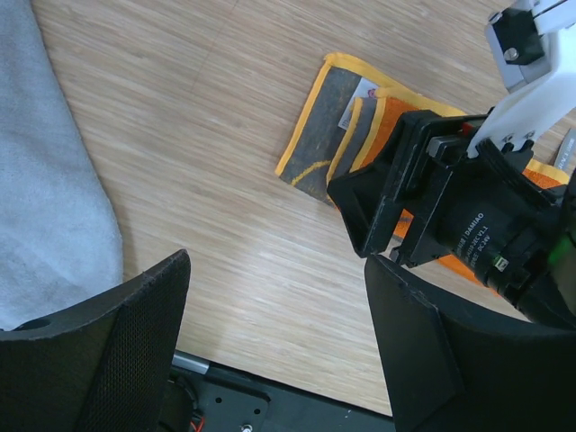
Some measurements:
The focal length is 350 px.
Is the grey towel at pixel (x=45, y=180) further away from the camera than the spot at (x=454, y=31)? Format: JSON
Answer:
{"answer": false}
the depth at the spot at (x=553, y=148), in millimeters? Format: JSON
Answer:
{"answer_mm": 349}
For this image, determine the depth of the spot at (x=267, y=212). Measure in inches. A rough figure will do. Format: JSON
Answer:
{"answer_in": 13}
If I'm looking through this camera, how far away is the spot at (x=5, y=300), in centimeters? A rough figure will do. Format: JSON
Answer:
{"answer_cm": 30}
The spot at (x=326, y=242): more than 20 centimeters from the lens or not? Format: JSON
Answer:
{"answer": true}
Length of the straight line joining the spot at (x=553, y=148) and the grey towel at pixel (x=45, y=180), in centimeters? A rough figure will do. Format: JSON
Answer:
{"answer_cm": 46}
